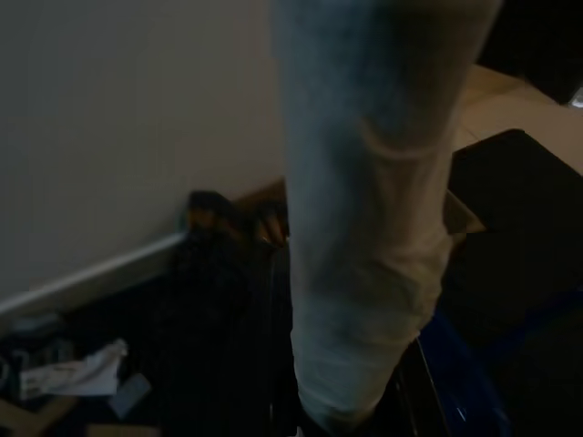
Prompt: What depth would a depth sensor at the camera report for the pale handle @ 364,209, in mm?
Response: 49 mm

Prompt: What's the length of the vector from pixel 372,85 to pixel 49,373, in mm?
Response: 761 mm

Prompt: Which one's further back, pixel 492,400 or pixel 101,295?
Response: Pixel 101,295

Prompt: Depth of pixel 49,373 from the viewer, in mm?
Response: 622 mm

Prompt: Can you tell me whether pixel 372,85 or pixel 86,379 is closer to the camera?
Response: Pixel 372,85

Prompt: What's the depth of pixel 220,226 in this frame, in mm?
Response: 591 mm

